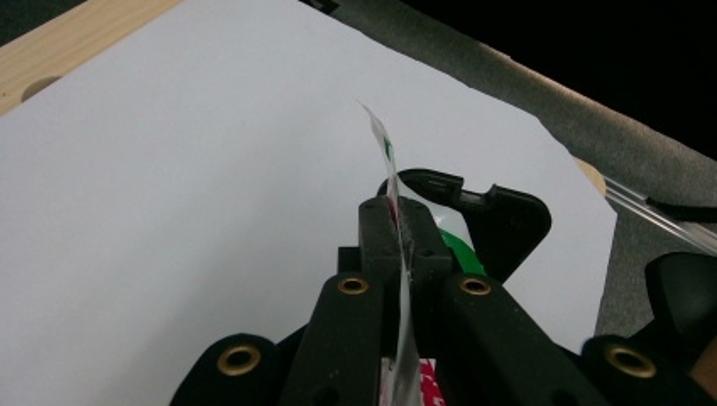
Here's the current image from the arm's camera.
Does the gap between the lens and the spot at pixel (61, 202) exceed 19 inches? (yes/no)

No.

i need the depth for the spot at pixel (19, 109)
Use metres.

0.316 metres.

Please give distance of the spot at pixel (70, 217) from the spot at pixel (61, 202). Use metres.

0.016 metres.

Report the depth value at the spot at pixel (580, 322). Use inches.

11.6 inches.

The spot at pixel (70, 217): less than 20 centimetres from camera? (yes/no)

No.

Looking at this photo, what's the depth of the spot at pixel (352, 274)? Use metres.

0.075 metres.

